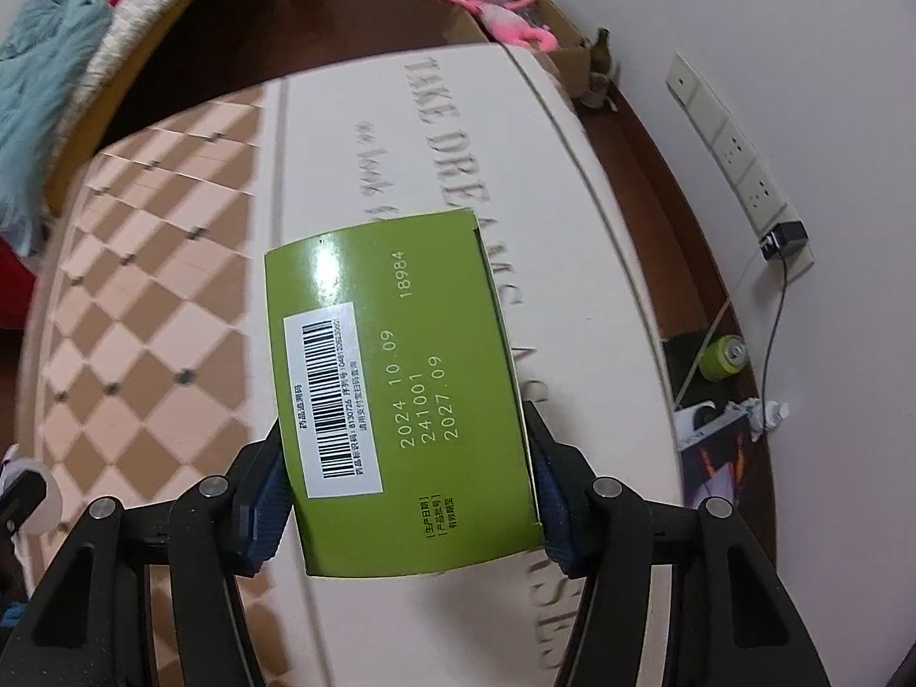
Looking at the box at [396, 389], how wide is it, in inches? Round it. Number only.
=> 2
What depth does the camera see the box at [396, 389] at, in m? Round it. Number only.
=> 0.09
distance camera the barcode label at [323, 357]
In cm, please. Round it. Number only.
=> 9
